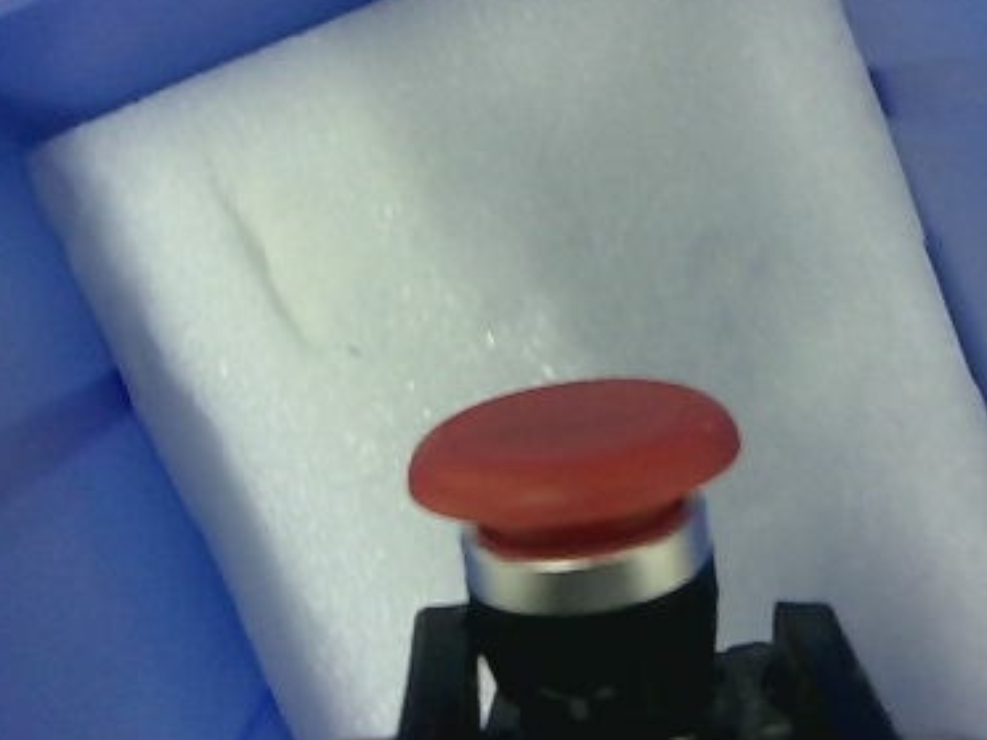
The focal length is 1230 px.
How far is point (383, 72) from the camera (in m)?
0.257
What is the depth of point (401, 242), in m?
0.260
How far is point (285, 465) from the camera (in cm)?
26.7
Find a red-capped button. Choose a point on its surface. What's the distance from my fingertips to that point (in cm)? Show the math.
Where the fingertips would meet: at (622, 682), depth ≈ 16.0 cm
Red-capped button: at (577, 468), depth ≈ 13.1 cm
Forward = object depth - fingertip depth = 13.1 - 16.0 = -2.9 cm
Right of the fingertips ≈ -0.7 cm
Down from the fingertips ≈ -3.3 cm
Total distance = √(forward² + right² + down²) = √((-2.9)² + (-0.7)² + (-3.3)²) = 4.4 cm
